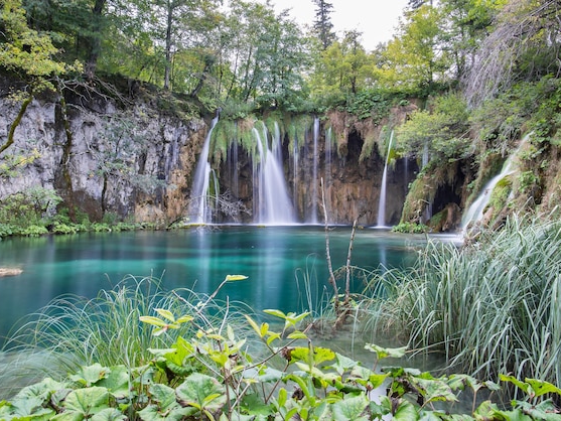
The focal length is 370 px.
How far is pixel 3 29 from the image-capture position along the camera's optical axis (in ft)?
40.6

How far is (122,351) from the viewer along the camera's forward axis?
6.84 feet

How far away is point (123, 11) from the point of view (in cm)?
1699

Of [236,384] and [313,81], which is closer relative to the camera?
[236,384]

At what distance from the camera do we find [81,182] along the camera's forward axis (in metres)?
15.8

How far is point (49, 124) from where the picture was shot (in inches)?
579

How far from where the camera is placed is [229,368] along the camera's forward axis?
3.54 ft

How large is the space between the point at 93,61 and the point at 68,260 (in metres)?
10.6

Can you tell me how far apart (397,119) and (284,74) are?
734 cm

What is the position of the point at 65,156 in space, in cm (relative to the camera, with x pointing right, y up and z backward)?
(-869, 219, -1481)

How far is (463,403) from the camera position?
7.32 feet

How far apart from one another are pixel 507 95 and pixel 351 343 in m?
6.35

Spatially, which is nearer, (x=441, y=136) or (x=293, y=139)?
(x=441, y=136)

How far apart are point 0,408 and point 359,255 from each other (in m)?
8.12

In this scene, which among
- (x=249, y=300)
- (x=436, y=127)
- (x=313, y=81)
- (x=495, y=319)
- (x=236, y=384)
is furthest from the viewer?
(x=313, y=81)

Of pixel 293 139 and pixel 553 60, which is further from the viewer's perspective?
pixel 293 139

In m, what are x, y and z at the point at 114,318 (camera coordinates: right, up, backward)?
(-1.06, -0.69, -2.34)

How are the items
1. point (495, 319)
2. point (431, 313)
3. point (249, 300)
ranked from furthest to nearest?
point (249, 300)
point (431, 313)
point (495, 319)

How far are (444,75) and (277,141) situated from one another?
9.08 metres

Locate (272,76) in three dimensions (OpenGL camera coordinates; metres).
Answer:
(-0.48, 7.91, -21.56)

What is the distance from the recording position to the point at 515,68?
293 inches

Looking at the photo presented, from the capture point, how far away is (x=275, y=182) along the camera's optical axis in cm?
2106

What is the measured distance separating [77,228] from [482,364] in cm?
1518
